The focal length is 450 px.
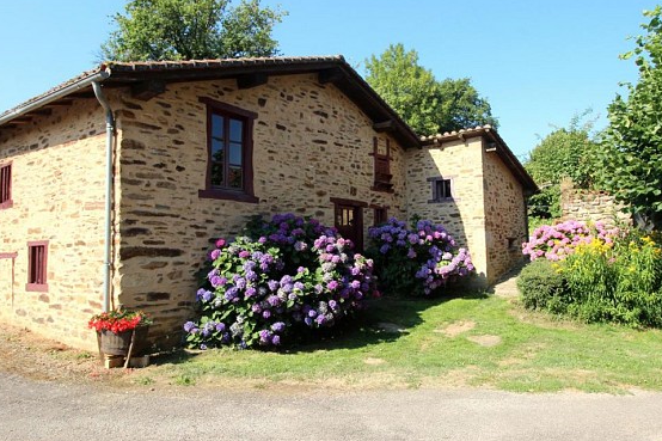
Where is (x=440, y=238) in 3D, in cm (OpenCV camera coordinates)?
(312, 51, 1266)

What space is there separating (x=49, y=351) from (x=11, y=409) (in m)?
2.92

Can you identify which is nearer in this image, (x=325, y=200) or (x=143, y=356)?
(x=143, y=356)

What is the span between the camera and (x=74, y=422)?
478 cm

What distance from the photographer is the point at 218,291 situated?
7.83 meters

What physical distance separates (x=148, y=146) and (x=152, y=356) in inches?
137

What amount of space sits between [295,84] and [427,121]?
2077cm

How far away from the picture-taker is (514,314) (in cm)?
1013

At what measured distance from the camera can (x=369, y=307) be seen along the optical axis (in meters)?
11.0

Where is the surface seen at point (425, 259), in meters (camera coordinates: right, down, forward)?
(2.65, 1.09, 12.40)

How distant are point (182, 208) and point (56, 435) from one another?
448cm

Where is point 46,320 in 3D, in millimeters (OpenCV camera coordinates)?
(-5367, 1895, 8886)

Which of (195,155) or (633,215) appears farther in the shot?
(633,215)

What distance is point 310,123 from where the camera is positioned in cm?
1135

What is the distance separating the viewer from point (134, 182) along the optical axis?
7643mm

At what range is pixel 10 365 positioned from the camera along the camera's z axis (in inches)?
286

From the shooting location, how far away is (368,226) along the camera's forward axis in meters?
13.2

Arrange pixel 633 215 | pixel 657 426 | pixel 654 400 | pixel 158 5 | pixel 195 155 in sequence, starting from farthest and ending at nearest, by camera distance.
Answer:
pixel 158 5
pixel 633 215
pixel 195 155
pixel 654 400
pixel 657 426

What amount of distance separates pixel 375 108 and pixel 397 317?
630cm

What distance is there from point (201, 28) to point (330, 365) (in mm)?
23563

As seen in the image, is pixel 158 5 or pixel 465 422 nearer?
pixel 465 422

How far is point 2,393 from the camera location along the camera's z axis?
19.2 ft

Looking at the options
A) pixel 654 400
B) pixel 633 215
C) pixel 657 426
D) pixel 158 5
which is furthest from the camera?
pixel 158 5
